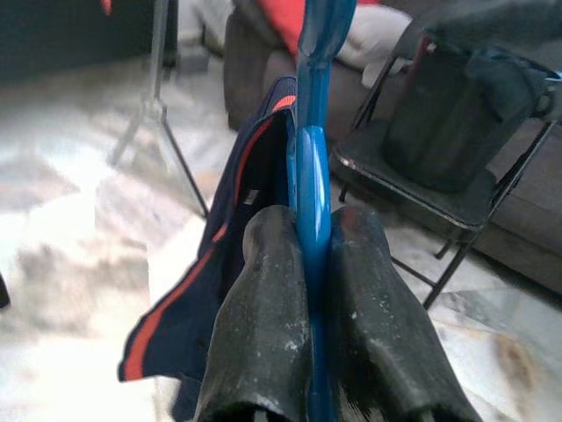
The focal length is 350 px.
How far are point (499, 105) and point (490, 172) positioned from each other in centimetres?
32.3

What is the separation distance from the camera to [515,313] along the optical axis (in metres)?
1.09

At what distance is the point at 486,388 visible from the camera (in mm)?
878

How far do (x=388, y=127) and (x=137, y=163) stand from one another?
842 mm

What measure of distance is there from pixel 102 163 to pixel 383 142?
0.90m

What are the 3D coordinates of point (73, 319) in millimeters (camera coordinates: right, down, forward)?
(-459, 240, 775)

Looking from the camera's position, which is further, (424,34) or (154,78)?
(154,78)

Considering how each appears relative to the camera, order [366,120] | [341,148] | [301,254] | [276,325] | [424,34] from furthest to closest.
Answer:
[366,120] → [341,148] → [424,34] → [301,254] → [276,325]

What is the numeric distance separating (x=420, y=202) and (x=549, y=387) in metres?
0.63

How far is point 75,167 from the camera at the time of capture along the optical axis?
1127mm

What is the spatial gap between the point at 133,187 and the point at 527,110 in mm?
1045

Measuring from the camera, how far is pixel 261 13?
3.925ft

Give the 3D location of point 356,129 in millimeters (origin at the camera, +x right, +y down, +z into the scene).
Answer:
(202, -217, 942)

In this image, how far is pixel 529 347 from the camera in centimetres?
100.2

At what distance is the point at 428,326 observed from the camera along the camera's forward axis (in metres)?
0.06

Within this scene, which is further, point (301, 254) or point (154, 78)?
point (154, 78)

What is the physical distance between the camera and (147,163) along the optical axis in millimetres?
1225

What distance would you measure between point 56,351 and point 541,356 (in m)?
1.24

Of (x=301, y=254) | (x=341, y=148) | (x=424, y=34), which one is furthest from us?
(x=341, y=148)

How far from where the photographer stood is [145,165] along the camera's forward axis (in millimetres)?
1214

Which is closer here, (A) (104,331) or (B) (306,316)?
(B) (306,316)

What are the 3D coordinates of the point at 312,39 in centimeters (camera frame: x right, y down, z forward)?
(0.7, -3.7, 7.5)

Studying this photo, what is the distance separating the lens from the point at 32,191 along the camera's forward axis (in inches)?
39.99
